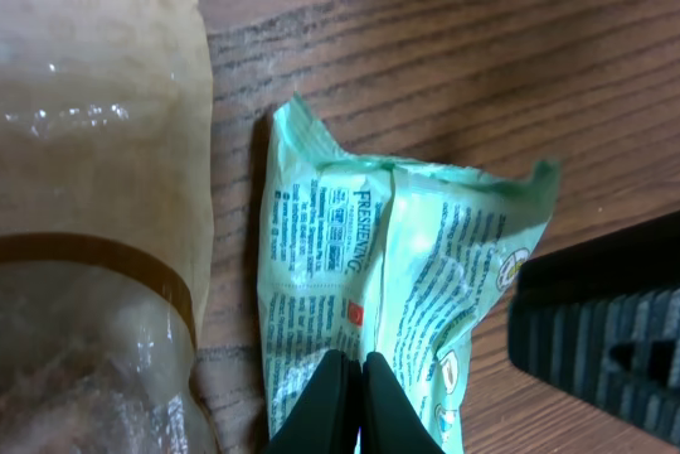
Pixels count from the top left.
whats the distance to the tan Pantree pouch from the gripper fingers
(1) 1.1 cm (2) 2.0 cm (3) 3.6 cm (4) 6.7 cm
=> (4) 6.7 cm
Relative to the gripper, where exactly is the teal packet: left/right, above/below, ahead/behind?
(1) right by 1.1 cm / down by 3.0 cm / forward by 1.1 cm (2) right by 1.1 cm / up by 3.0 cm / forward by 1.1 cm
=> (2) right by 1.1 cm / up by 3.0 cm / forward by 1.1 cm
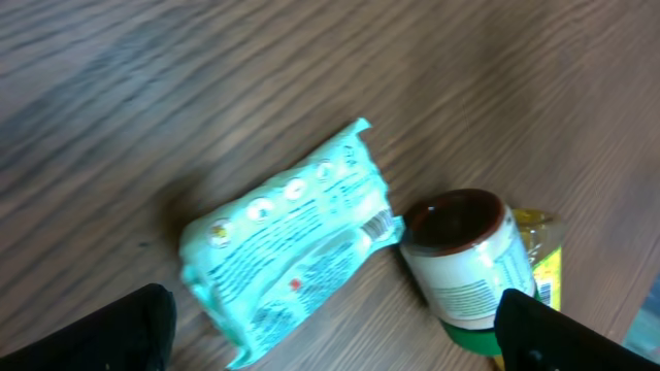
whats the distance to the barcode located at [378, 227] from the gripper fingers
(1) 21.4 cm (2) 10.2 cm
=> (2) 10.2 cm
